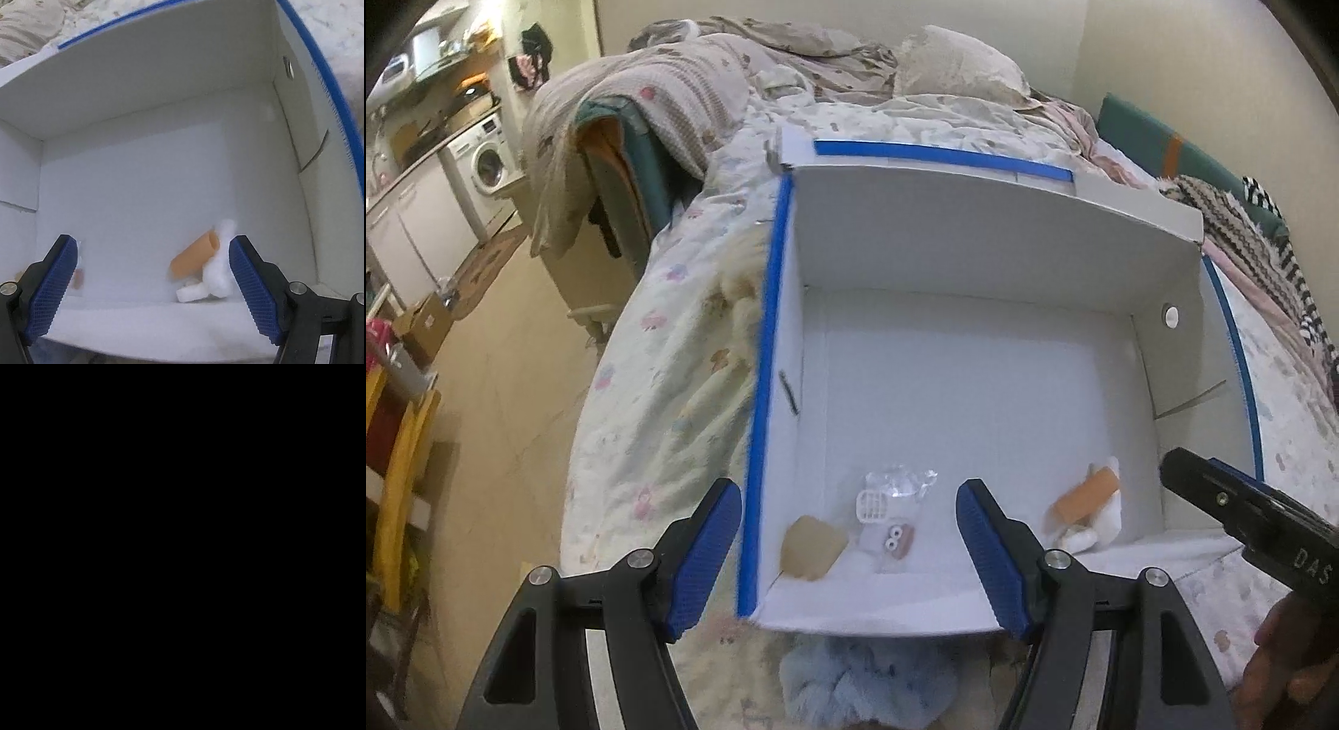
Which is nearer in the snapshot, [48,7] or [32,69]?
[32,69]

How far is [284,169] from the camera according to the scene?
222 mm

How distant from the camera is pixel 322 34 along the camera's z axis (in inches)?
13.64

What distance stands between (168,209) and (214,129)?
9.5 cm

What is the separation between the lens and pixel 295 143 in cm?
22.0

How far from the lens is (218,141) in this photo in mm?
247

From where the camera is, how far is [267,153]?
230 mm

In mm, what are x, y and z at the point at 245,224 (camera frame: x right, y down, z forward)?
(59, 39, 220)

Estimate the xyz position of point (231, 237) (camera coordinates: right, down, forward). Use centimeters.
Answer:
(4.4, 4.8, 21.2)

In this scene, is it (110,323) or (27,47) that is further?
(27,47)

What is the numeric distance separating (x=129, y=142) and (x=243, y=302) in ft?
0.679

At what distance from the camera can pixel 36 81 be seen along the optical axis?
0.205 m

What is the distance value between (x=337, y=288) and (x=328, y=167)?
0.284 ft

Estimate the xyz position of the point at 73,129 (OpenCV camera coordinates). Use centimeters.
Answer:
(-14.3, -7.1, 30.1)

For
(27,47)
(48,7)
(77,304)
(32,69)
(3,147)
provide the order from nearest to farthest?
(32,69)
(77,304)
(3,147)
(27,47)
(48,7)

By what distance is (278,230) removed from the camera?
21.0cm

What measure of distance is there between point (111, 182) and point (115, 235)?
5.9 centimetres

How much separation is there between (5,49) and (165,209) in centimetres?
56.5

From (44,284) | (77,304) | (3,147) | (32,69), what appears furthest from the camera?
(3,147)

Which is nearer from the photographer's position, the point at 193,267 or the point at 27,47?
the point at 193,267

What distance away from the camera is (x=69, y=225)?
10.63 inches

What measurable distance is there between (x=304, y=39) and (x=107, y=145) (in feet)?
0.775

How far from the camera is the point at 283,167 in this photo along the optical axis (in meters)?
0.223
